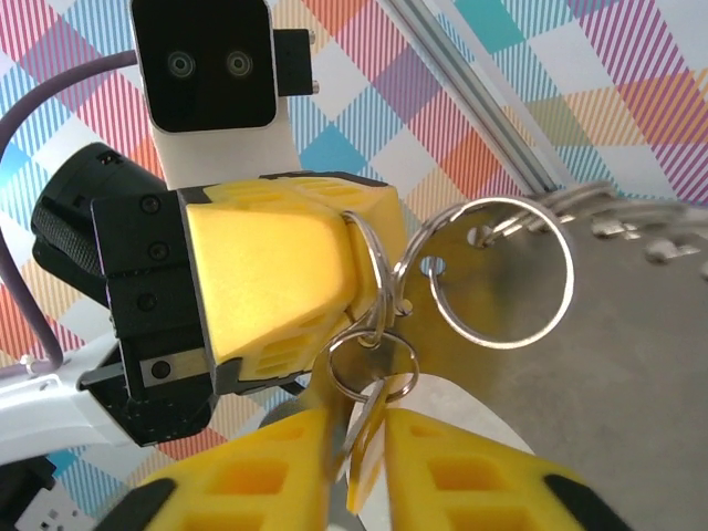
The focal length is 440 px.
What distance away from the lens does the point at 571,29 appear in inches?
18.60

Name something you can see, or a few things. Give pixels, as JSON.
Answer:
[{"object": "small split ring", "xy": [414, 378]}, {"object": "key", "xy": [364, 455]}]

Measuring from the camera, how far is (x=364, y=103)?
2.269 feet

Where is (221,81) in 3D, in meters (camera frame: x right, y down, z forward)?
(-0.041, -0.060, 0.139)

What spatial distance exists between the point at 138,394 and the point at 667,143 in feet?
1.92

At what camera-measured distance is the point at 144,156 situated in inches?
25.33

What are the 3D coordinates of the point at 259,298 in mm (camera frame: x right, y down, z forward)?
(-17, 6, 81)

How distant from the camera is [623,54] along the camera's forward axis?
446mm

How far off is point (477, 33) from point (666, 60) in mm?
263

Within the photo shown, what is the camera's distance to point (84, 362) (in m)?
0.27

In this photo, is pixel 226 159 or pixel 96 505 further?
pixel 96 505

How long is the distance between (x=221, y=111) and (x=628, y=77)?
0.49 meters

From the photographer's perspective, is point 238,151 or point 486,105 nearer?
point 238,151

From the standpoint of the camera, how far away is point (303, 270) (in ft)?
0.25

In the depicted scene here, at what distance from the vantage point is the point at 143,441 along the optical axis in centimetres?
24.7

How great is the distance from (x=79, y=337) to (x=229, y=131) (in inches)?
26.75

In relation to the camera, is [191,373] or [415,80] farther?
[415,80]

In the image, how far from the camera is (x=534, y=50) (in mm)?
542
